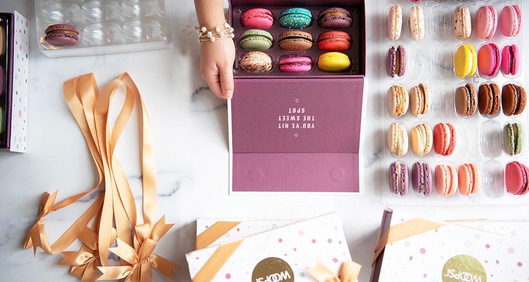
spatial distance the ribbon bow @ x=139, y=255 to the gift box with confetti pattern @ x=271, y=251	21 cm.
measured depth of the ribbon bow @ x=139, y=255	52 cm.
approx. length of the tray of assorted macarons @ x=298, y=41	18 cm.
the ribbon bow @ x=139, y=255 grip opening	9 cm.
camera-to-purple macaron @ x=335, y=18 distance	51 cm.
